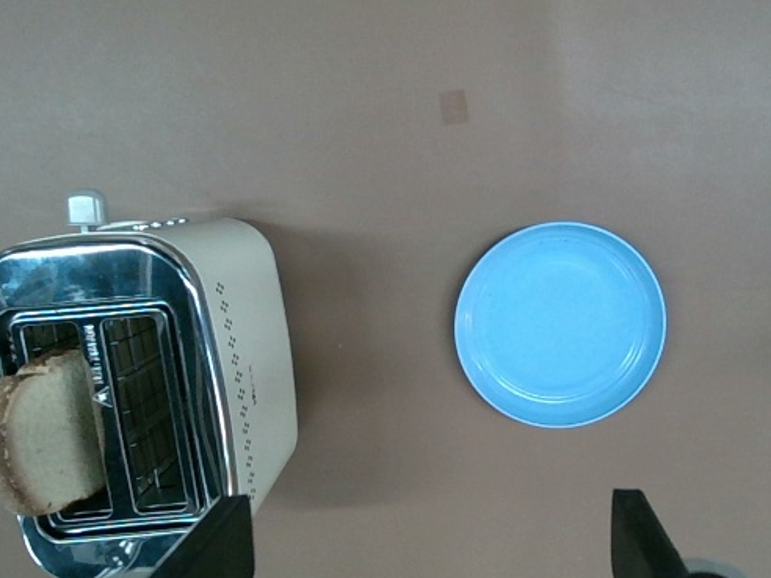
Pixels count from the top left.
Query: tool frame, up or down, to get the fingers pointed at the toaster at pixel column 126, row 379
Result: Down
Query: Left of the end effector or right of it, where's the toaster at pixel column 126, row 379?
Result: Left
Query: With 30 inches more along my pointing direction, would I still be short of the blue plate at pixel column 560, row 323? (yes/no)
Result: No
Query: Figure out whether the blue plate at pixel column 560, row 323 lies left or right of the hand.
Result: Right
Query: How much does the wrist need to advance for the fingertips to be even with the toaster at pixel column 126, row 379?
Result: 9.8 inches
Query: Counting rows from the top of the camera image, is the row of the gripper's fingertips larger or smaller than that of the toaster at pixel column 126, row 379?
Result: Larger
